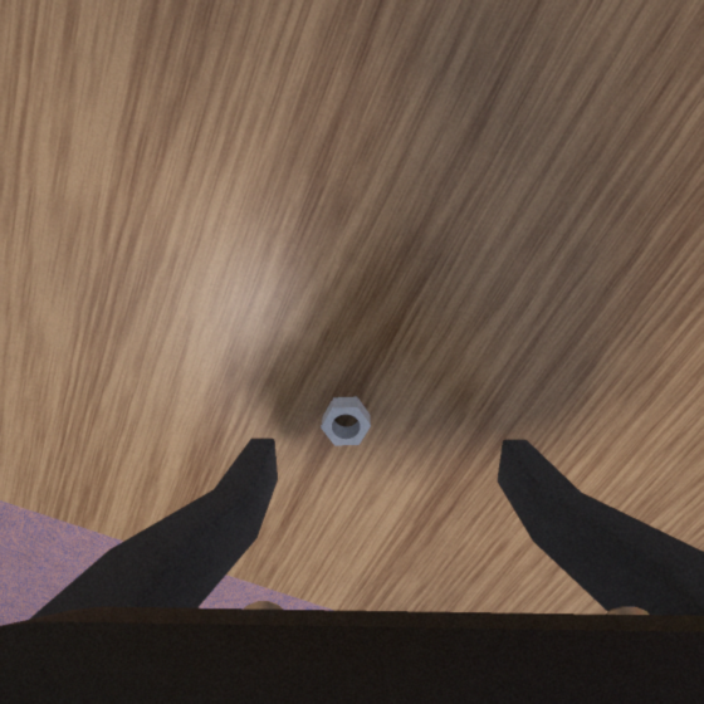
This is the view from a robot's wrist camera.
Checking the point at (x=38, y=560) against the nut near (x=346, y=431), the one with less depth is the nut near (x=346, y=431).
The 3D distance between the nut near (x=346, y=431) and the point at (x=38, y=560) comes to 149.6 cm.
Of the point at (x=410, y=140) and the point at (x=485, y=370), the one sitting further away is the point at (x=485, y=370).
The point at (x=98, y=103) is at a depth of 8.0 cm.
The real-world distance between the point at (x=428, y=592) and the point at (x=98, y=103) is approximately 18.5 cm.
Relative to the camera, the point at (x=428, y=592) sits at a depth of 13.5 cm.
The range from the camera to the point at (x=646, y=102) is 8.0 cm.
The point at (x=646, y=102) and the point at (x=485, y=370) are 7.3 cm apart.
